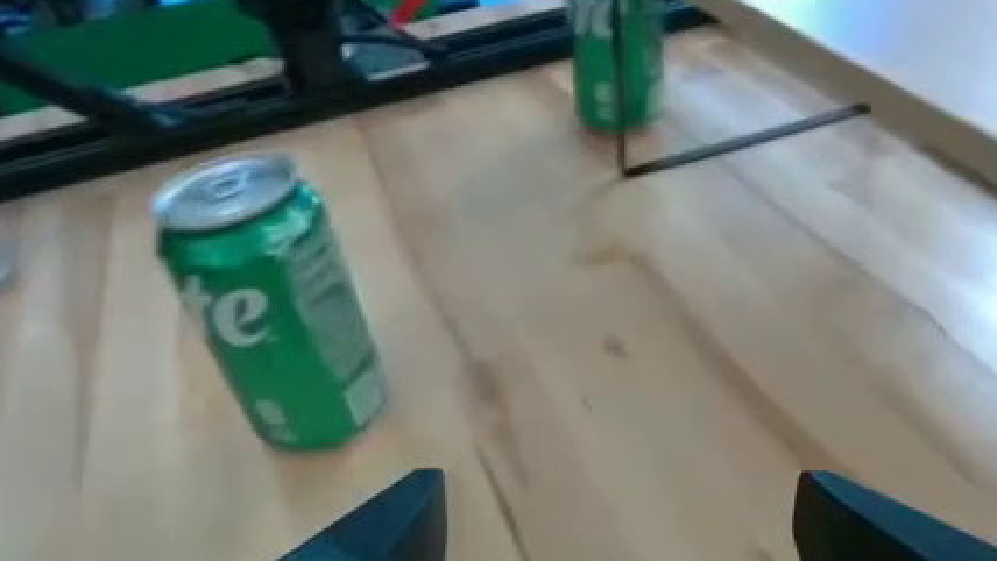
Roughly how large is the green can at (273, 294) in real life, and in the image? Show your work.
True span: about 12.7 cm
Endpoints: (208, 163), (346, 440)
Span in pixels = sqrt((346 - 208)^2 + (440 - 163)^2) = 309 px
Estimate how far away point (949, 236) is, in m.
0.421
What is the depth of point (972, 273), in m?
0.396
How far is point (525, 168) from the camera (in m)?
0.523
